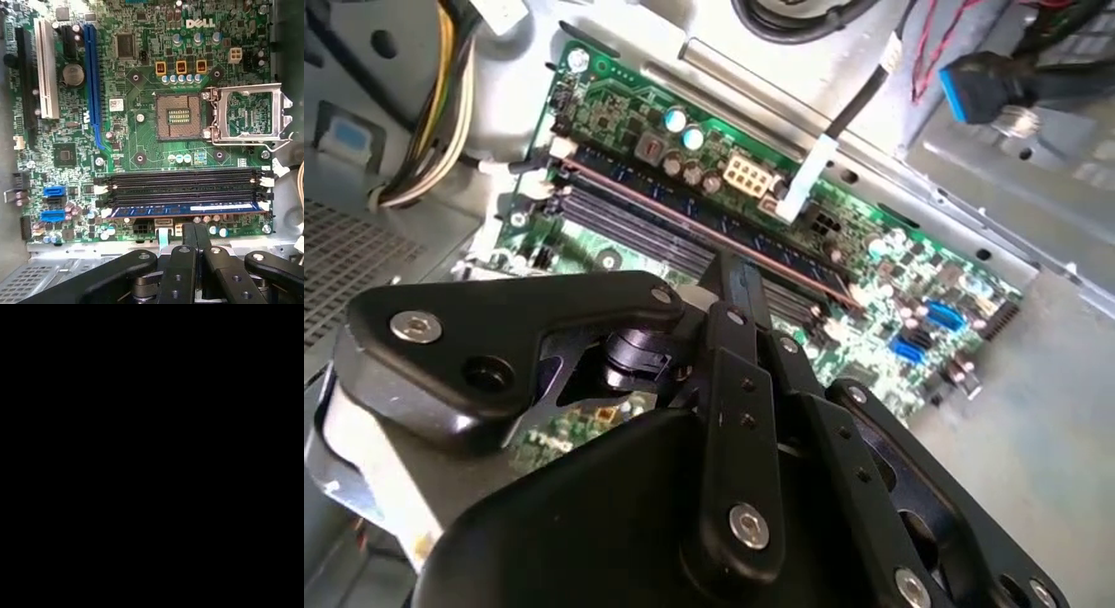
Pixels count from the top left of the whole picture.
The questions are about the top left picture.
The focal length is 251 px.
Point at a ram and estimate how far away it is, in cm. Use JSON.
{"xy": [186, 208], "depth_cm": 22.3}
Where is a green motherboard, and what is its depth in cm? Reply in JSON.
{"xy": [131, 136], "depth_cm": 23.5}
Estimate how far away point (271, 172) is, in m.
0.220
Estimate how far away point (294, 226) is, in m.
0.252
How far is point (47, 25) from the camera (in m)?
0.217
